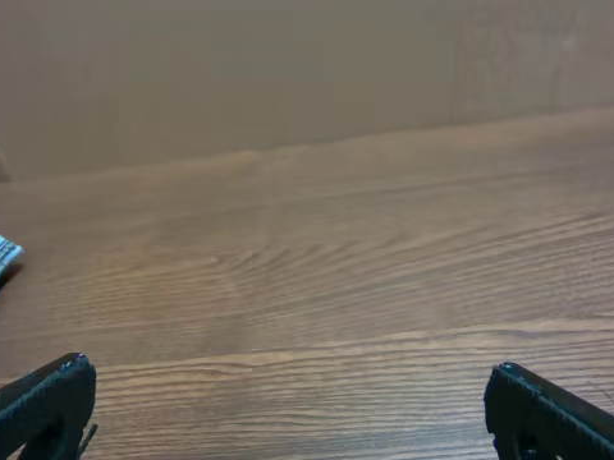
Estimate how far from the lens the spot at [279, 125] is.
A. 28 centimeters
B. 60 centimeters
B.
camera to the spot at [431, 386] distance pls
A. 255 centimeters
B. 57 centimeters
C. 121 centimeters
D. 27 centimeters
D.
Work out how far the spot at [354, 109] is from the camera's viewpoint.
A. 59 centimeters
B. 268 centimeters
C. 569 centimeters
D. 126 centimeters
A.
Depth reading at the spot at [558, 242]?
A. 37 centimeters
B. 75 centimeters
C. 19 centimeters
A.
